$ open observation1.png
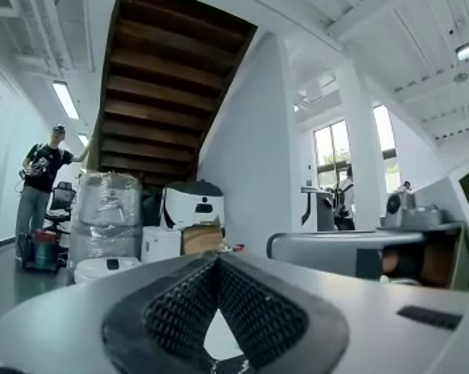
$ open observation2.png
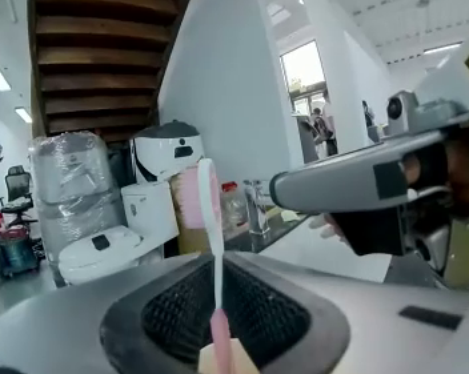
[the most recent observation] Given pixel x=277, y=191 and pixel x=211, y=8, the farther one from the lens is pixel x=211, y=8.
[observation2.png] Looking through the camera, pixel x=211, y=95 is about 158 centimetres away.
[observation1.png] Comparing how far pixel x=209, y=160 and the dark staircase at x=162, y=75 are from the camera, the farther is pixel x=209, y=160.
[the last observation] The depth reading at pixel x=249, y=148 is 145 centimetres.
